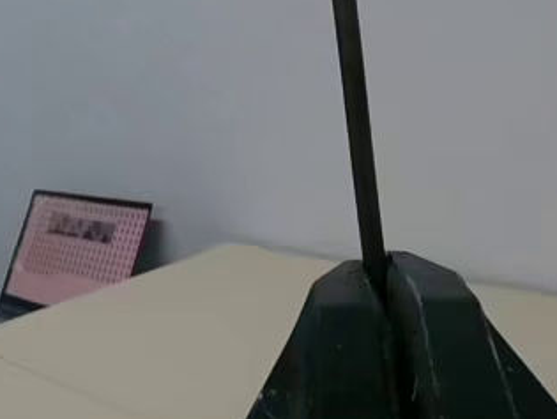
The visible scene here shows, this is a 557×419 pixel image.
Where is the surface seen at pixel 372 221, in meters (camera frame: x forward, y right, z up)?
(0.099, 0.013, -0.002)

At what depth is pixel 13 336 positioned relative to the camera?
695mm

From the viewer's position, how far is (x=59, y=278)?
1071 millimetres

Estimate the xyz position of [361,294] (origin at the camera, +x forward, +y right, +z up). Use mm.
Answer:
(81, 10, -10)

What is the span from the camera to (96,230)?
3.440 ft

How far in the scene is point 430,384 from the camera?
6.7 cm

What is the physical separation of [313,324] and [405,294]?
1.4 cm

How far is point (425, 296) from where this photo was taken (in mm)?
78

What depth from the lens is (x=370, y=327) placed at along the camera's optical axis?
74mm

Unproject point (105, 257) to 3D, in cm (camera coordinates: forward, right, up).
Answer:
(102.4, -25.1, -7.0)

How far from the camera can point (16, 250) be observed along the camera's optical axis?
1149 millimetres

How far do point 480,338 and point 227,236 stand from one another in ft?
2.792

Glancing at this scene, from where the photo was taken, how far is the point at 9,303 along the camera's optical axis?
112.7cm

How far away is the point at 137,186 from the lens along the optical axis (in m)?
1.003
